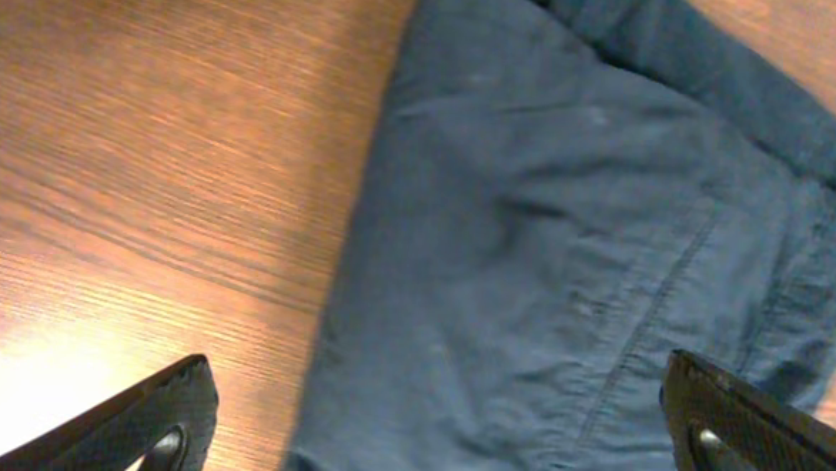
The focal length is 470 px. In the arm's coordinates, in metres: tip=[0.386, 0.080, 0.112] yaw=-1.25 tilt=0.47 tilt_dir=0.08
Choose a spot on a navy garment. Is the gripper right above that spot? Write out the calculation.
Navy garment: at (627, 207)
Going straight down, the gripper lands at: (408, 286)
Offset right in the picture ≈ 0.111 m
Offset up in the picture ≈ 0.039 m
Picture right, in the arm's axes = (cos(yaw), sin(yaw)) = (cos(-1.25), sin(-1.25)) = (0.315, -0.949)
Picture up, in the arm's axes = (-sin(yaw), cos(yaw)) = (0.949, 0.315)
Move = offset right * picture right + offset up * picture up = 0.111 * (0.315, -0.949) + 0.039 * (0.949, 0.315) = (0.072, -0.093) m
New position = tip + move = (0.386, 0.080) + (0.072, -0.093) = (0.458, -0.013) m
Length of the move = sqrt(0.072^2 + (-0.093)^2) = 0.118 m
Lined up (within 0.02 m)? 0.118 >= 0.02, so no
